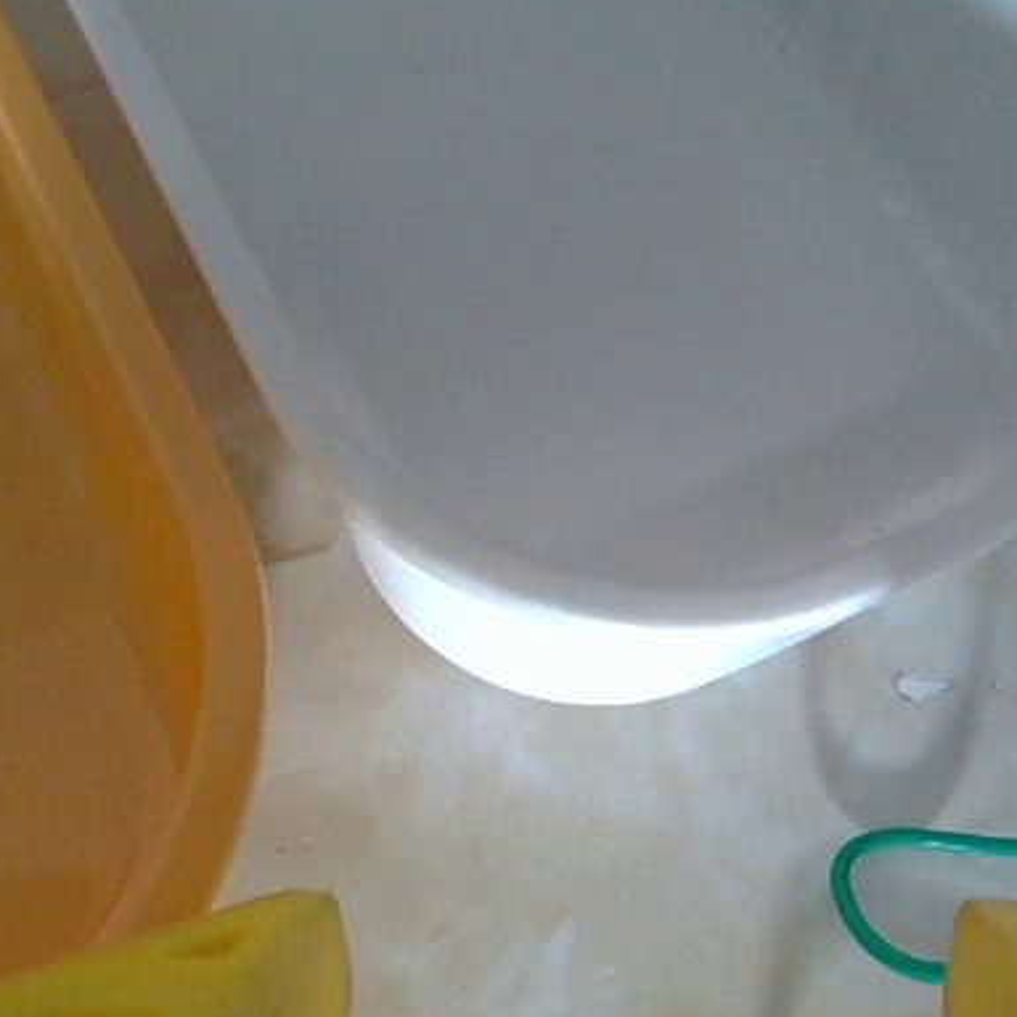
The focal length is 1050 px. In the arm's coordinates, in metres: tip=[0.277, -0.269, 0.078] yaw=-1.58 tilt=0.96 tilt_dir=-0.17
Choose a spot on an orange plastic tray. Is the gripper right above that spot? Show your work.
Orange plastic tray: at (35, 599)
Spot straight below the gripper: (546, 1013)
Gap right in the image ≈ -0.082 m
Gap up in the image ≈ 0.054 m
Image right, in the arm's axes = (cos(yaw), sin(yaw)) = (cos(-1.58), sin(-1.58)) = (-0.009, -1.000)
Image up, in the arm's axes = (-sin(yaw), cos(yaw)) = (1.000, -0.009)
Move = gap right · image right + gap up · image up = -0.082 · (-0.009, -1.000) + 0.054 · (1.000, -0.009) = (0.055, 0.082) m
Target = tip + move = (0.277, -0.269) + (0.055, 0.082) = (0.332, -0.187) m
Distance to move = √(0.055² + 0.082²) = 0.099 m
Lined up (within 0.02 m)? 0.099 ≥ 0.02, so no
